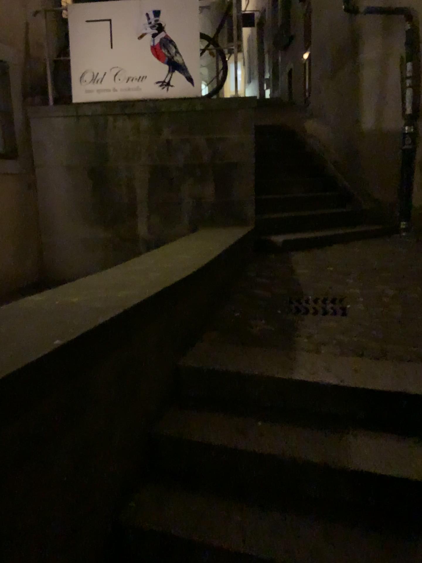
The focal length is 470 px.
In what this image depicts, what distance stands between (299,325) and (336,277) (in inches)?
46.3

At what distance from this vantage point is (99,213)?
470 cm

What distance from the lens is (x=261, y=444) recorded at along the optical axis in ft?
5.72

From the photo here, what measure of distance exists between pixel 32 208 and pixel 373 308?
11.1 ft

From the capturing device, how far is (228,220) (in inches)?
181

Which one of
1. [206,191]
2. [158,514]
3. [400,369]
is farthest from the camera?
[206,191]

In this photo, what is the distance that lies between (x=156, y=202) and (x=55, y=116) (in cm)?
127

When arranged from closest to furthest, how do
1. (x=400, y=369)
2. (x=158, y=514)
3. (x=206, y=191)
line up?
(x=158, y=514)
(x=400, y=369)
(x=206, y=191)

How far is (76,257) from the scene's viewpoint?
4797 mm

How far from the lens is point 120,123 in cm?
451

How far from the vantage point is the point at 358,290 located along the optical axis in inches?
127

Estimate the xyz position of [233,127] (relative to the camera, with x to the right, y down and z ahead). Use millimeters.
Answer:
(218, -1404, 4449)

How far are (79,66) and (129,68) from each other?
49 cm

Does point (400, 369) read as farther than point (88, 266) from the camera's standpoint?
No

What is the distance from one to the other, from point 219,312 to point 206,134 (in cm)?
229

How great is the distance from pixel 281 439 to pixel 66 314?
91 cm

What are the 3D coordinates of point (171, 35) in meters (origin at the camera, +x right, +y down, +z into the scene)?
(-0.36, -2.26, 4.41)

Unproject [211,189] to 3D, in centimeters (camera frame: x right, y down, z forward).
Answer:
(1, -84, 455)

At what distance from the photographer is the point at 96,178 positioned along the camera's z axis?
463cm

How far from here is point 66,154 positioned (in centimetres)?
460

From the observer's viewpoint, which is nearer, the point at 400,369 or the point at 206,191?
the point at 400,369

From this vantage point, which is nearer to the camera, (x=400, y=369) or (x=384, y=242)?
(x=400, y=369)

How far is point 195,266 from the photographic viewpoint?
246 centimetres
